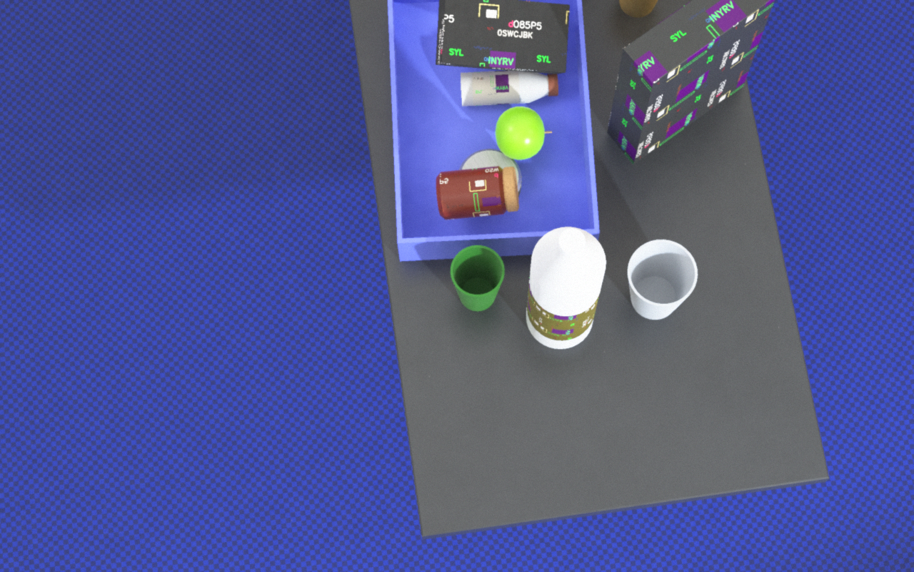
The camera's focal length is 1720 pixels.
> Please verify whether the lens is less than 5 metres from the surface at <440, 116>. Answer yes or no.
Yes
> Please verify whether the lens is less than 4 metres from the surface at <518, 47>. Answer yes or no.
Yes
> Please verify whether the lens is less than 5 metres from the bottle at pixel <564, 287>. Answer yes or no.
Yes
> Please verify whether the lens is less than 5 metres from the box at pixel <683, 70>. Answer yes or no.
Yes
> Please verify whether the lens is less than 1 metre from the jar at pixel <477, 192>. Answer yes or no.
No
